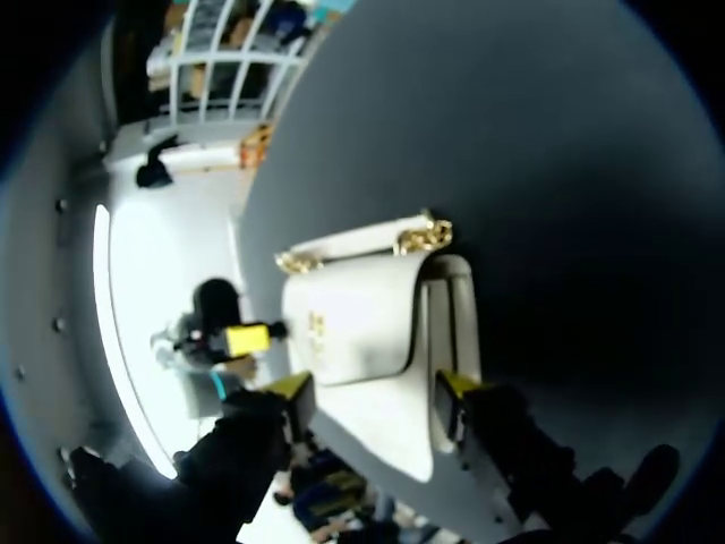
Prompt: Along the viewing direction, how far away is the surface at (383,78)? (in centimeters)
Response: That's 14.5 centimeters.

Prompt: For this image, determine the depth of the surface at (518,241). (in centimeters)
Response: It's 10.4 centimeters away.

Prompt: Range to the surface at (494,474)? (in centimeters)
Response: It's 4.3 centimeters away.

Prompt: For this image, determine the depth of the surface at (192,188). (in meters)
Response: 2.145 meters, roughly.

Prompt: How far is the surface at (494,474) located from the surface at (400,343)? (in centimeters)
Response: About 7.2 centimeters.

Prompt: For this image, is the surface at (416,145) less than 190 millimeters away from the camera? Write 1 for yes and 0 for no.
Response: 1

